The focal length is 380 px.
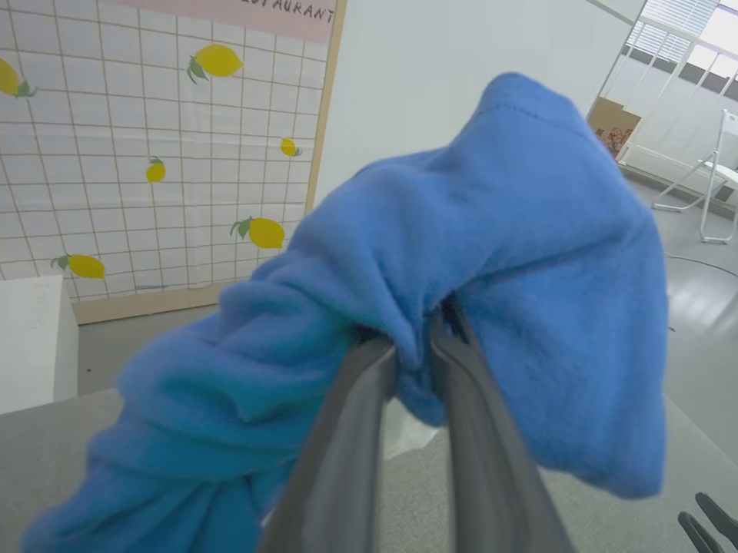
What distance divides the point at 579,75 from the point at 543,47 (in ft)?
0.836

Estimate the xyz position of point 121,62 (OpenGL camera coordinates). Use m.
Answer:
(-0.361, 0.313, -0.547)

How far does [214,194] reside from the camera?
29.46 inches

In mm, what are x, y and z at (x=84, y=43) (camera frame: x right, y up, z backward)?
(-393, 322, -513)

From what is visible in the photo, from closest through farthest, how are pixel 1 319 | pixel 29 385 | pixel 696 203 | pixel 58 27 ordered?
pixel 58 27
pixel 29 385
pixel 1 319
pixel 696 203

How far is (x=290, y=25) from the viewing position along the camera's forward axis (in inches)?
24.08

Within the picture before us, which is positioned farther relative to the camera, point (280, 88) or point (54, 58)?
point (280, 88)

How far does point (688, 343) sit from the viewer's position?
5.034 ft

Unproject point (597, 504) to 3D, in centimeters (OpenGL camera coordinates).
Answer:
(23.7, -23.8, -37.1)

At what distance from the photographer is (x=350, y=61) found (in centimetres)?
85.3

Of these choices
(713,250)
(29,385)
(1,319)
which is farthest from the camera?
(713,250)

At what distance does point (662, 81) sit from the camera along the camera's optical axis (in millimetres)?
2749

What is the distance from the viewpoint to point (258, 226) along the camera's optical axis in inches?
33.18

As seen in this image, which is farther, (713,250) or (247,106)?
(713,250)

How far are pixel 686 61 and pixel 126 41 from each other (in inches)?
149.15

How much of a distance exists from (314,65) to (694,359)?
183.9cm

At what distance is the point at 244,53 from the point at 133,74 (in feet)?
0.550

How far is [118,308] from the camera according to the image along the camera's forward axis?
0.818m

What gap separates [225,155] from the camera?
0.705 meters

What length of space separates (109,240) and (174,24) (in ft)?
1.297

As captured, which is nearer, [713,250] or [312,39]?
[312,39]

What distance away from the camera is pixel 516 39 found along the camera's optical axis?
39.61 inches

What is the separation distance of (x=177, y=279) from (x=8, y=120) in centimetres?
39.2
